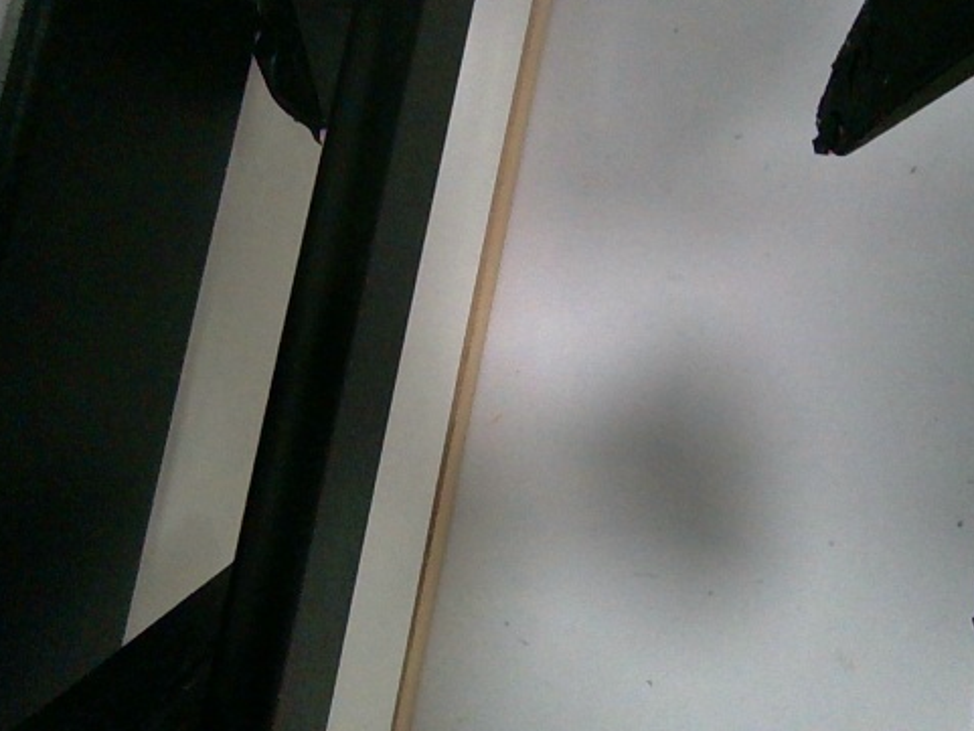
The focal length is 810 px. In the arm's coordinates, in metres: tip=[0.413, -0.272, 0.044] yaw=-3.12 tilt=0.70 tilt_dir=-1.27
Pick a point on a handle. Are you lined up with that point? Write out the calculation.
Handle: at (357, 345)
Where the gripper would land, going straight down: (698, 495)
Error right in the picture ≈ -0.019 m
Error up in the picture ≈ 0.016 m
Picture right, in the arm's axes = (cos(yaw), sin(yaw)) = (cos(-3.12), sin(-3.12)) = (-1.000, -0.022)
Picture up, in the arm's axes = (-sin(yaw), cos(yaw)) = (0.022, -1.000)
Move = error right · picture right + error up · picture up = -0.019 · (-1.000, -0.022) + 0.016 · (0.022, -1.000) = (0.019, -0.016) m
Goal = tip + move = (0.413, -0.272) + (0.019, -0.016) = (0.432, -0.288) m
Distance to move = √(0.019² + (-0.016)²) = 0.025 m
Lined up (within 0.02 m)? 0.025 ≥ 0.02, so no
